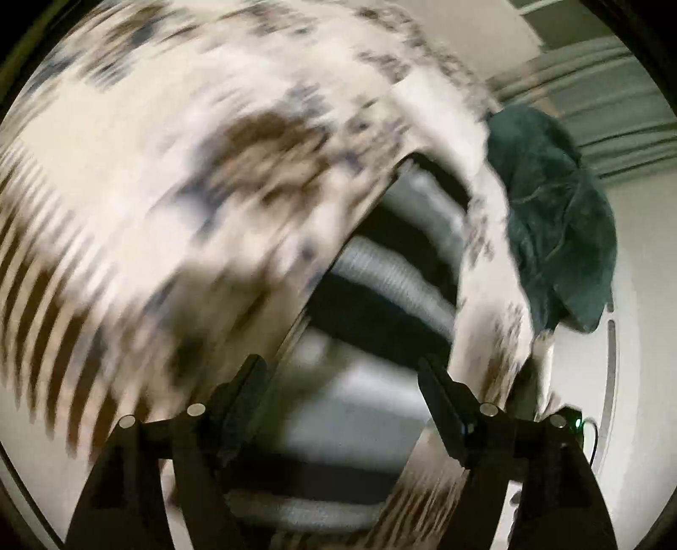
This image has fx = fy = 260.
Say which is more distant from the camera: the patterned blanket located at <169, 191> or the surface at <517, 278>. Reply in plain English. That's the surface at <517, 278>.
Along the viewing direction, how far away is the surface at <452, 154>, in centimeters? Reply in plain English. 45.2 cm or so.
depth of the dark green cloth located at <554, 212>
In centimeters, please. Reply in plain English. That's 67.2 cm.
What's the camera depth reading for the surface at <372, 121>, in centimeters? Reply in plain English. Depth: 37.0 cm.
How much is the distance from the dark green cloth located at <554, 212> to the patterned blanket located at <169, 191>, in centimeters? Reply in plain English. Somewhere around 107.7 cm.
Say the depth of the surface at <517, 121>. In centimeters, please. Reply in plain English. It's about 62.2 cm away.
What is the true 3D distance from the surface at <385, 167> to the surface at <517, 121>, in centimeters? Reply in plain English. Roughly 74.7 cm.
